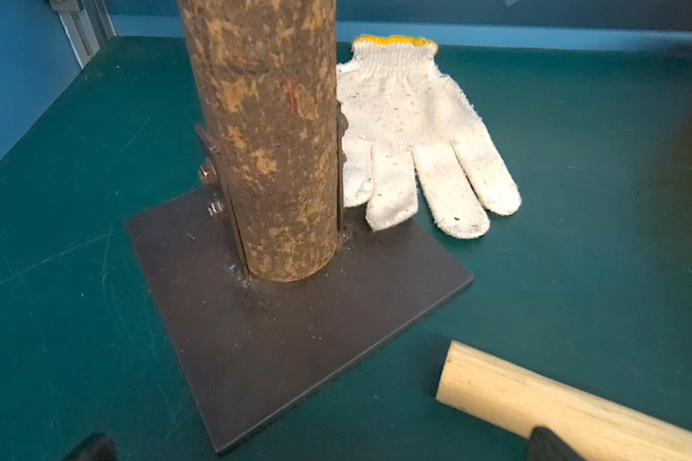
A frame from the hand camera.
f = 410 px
Q: How far forward is the tree trunk at [247, 62], measured from the fingertips along where the gripper points?
A: about 6.7cm
Q: How far forward is the glove at [413, 138], measured from the fingertips along where the gripper points?
A: about 20.2cm
Q: Is the closest approach of the TCP's axis to the tree trunk at [247, 62] within 5cm? True or false?
A: false
Q: I'm aiming for the glove at [413, 138]: left or right from here?
A: right
